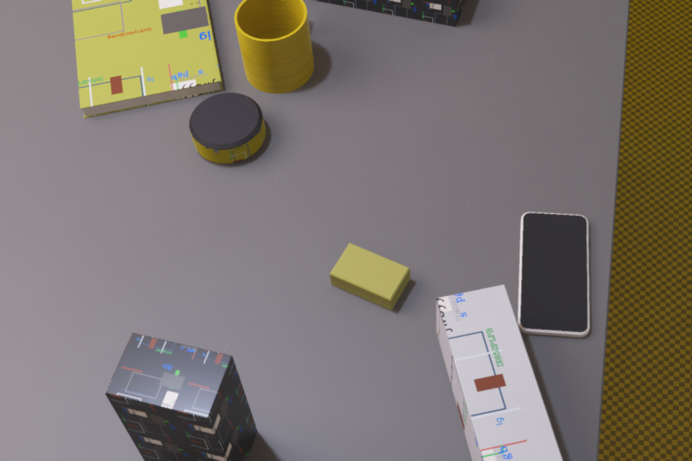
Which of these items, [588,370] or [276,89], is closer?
[588,370]

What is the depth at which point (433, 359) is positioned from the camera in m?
1.044

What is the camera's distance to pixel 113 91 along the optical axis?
4.119 ft

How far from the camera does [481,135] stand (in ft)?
3.943

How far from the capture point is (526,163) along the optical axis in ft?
3.856

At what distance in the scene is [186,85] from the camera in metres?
1.253

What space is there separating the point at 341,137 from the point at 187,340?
305mm

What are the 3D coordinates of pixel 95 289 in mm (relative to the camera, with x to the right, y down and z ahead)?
(-268, 63, 1119)

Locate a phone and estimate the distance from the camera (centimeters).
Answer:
(553, 275), 108.0 centimeters

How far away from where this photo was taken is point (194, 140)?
119.3cm

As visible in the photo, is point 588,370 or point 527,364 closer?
point 527,364

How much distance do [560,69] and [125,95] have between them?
52.1cm

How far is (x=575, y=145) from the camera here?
1.185 meters

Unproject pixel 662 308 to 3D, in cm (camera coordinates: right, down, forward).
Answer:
(55.6, 13.8, 184.1)

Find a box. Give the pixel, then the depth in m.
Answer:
(182, 402), 0.862 m

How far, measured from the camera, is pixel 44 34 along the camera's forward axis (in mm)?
1344

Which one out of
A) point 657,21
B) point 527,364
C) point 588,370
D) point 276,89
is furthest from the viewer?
point 657,21

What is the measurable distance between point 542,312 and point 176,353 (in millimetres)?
382

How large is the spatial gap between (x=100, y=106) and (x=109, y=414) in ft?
1.309
